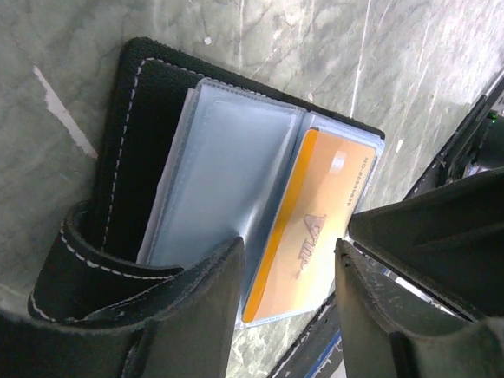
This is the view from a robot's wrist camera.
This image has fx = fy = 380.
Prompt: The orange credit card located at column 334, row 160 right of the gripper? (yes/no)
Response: Yes

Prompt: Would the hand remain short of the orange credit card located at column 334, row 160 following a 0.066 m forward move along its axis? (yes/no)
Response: No

